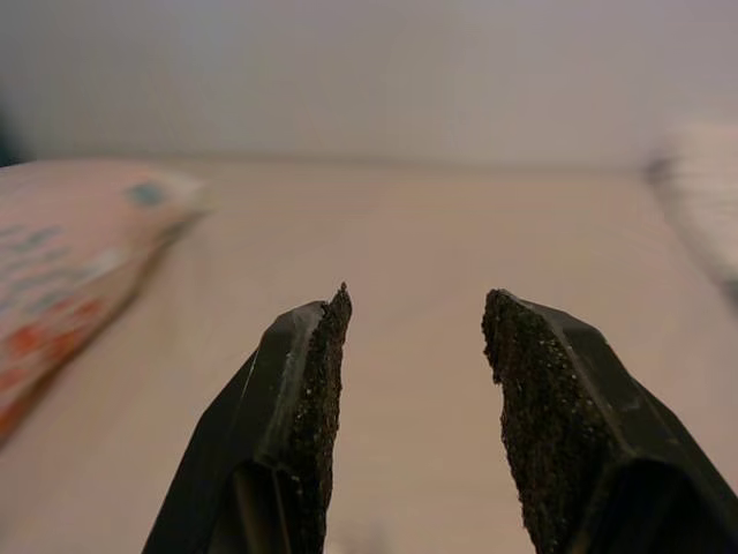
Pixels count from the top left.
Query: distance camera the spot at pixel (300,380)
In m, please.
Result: Roughly 0.069 m.
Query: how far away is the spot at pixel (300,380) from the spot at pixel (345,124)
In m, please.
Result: Roughly 0.854 m.
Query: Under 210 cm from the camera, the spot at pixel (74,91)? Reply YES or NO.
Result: YES.
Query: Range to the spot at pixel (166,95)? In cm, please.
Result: Roughly 88.2 cm.
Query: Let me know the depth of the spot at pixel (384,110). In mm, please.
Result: Roughly 848 mm.
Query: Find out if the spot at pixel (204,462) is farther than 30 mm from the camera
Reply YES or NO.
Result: YES.
